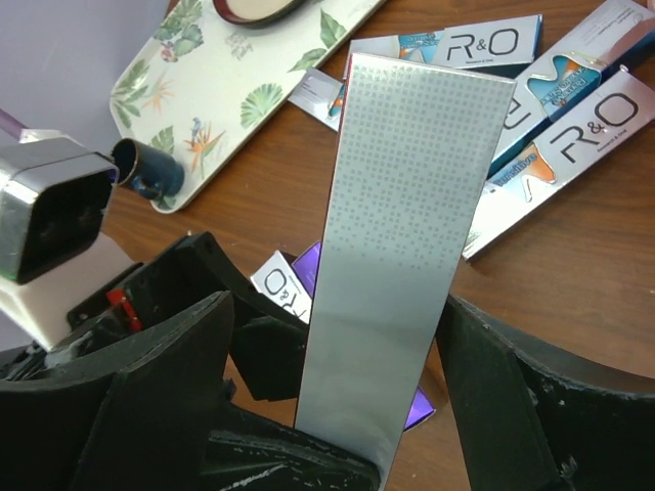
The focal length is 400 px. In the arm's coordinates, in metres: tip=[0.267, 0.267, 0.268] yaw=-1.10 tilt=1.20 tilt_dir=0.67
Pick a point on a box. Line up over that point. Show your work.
Box: pixel (619, 107)
Spot straight below the gripper: (464, 337)
Gap right in the picture ~ 0.141 m
Gap up in the picture ~ 0.165 m
Picture right, in the arm's axes = (cos(yaw), sin(yaw)) = (cos(-1.10), sin(-1.10)) = (0.454, -0.891)
Picture up, in the arm's axes = (-sin(yaw), cos(yaw)) = (0.891, 0.454)
Move = gap right * picture right + gap up * picture up = 0.141 * (0.454, -0.891) + 0.165 * (0.891, 0.454) = (0.211, -0.051) m
Goal = tip + move = (0.267, 0.267) + (0.211, -0.051) = (0.478, 0.216) m
Length of the move = sqrt(0.211**2 + (-0.051)**2) = 0.217 m
Lined up to begin with (within 0.02 m)? 0.217 >= 0.02, so no
